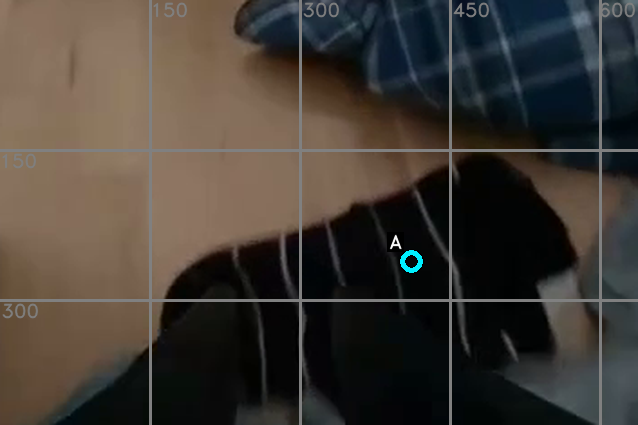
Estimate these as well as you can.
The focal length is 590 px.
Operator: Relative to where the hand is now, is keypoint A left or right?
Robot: For keypoint A, it's right.
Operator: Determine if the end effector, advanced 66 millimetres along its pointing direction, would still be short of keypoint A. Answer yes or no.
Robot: Yes.
